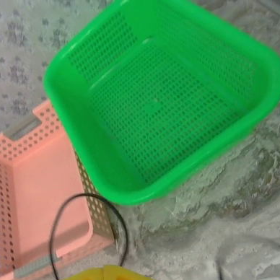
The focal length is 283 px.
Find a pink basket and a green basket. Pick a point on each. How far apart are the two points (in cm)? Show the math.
Pink basket: at (34, 195), depth ~ 56.5 cm
Green basket: at (157, 101), depth ~ 49.3 cm
Gap across the image ~ 28.7 cm
Depth gap = 56.5 - 49.3 = 7.2 cm
Straight-line distance = sqrt(gap across the image**2 + depth gap**2) = sqrt(28.7**2 + 7.2**2) = 29.6 cm
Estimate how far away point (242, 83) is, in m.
0.379
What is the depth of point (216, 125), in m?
0.419
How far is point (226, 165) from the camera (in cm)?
39.5
